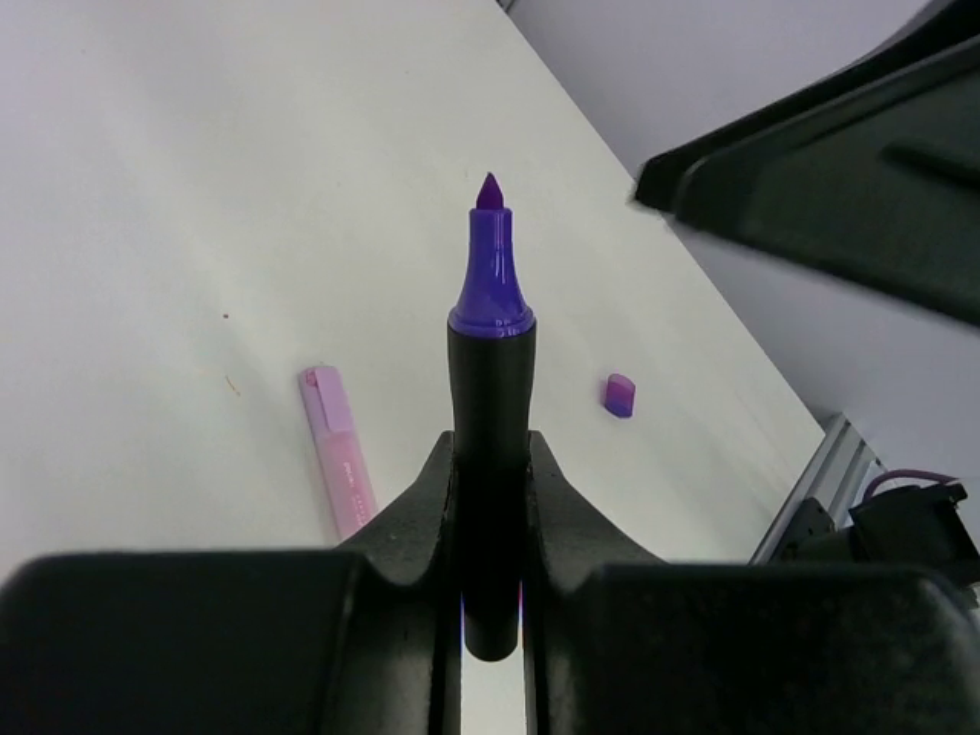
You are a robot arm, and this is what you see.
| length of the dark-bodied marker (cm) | 10.1 |
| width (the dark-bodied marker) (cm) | 1.4 |
